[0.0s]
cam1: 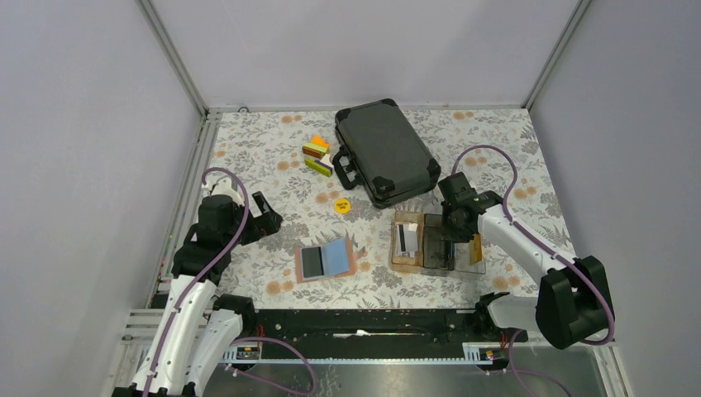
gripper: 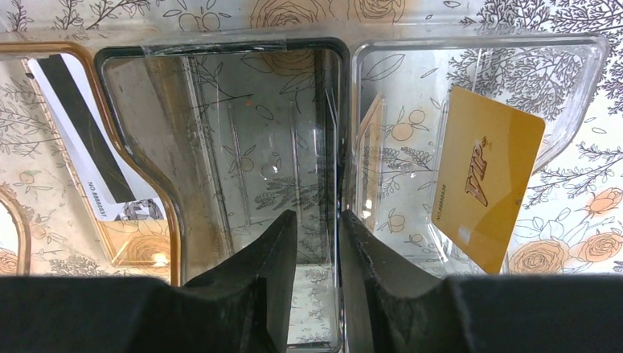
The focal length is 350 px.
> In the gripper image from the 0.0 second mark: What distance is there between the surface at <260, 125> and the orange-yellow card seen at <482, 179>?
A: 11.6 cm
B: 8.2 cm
A
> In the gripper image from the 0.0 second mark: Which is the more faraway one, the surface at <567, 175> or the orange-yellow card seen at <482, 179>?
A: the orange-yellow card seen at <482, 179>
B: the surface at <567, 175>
B
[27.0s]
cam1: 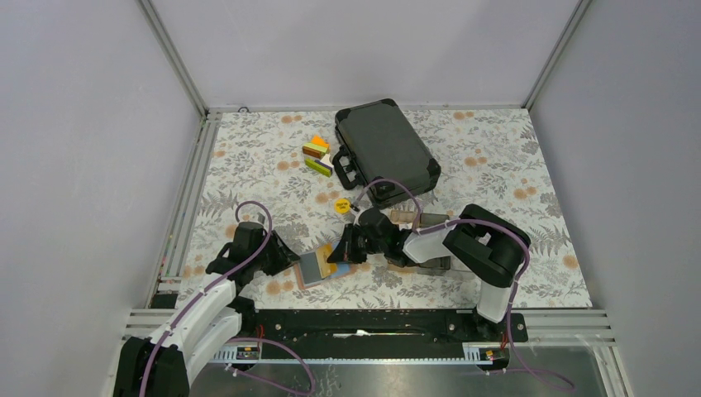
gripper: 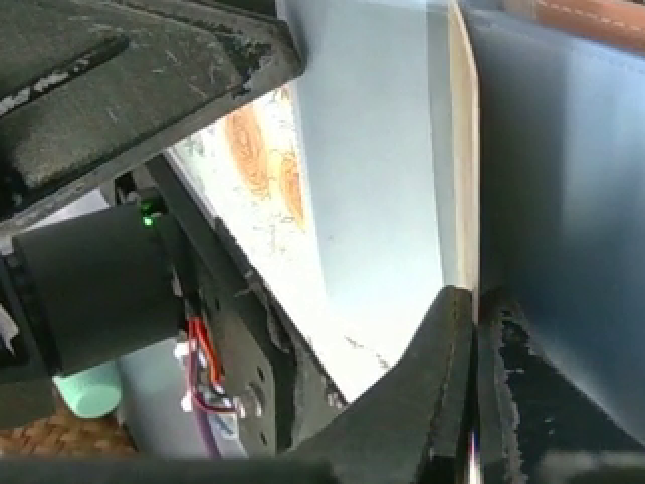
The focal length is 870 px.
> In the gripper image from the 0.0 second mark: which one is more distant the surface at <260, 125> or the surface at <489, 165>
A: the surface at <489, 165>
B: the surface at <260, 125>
B
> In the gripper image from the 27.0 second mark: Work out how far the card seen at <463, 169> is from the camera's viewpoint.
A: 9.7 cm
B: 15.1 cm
B
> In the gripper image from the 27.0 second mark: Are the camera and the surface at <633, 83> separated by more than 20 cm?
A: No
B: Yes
A
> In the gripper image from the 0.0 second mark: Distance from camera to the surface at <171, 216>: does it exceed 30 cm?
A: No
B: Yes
A
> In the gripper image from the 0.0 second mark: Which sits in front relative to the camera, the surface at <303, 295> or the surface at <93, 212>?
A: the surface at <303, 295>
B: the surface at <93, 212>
B
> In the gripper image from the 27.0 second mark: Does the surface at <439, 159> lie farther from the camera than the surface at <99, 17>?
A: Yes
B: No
B
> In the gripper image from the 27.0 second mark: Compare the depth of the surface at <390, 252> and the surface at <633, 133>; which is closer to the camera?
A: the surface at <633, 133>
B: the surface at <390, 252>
A
